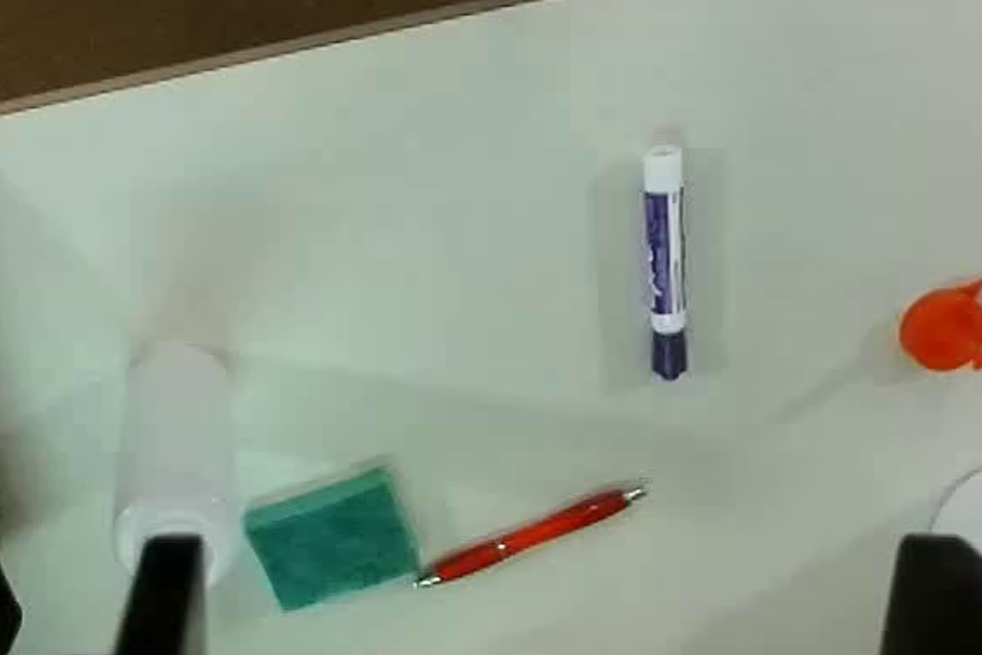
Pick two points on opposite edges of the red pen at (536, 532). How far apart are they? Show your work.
Real span: about 13.5 cm
Endpoints: (417, 582), (643, 488)
Apparent span = sqrt((643 - 417)^2 + (582 - 488)^2) = 245 px
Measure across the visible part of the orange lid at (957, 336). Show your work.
Real span: about 4.5 cm
Endpoints: (957, 283), (957, 371)
Apparent span = 371 - 283 = 88 px
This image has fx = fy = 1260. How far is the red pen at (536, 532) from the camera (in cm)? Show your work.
Distance = focal length * real span / apparent span = 1260 * 13.5 / 245 = 69.4 cm
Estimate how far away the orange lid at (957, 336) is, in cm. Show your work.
Distance = focal length * real span / apparent span = 1260 * 4.5 / 88 = 64.4 cm
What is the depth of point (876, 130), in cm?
61.2
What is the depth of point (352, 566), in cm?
69.7
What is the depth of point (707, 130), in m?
0.608
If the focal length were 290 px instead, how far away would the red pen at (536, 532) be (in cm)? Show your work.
Distance = focal length * real span / apparent span = 290 * 13.5 / 245 = 16.0 cm
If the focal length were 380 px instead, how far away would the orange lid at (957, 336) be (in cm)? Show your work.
Distance = focal length * real span / apparent span = 380 * 4.5 / 88 = 19.4 cm
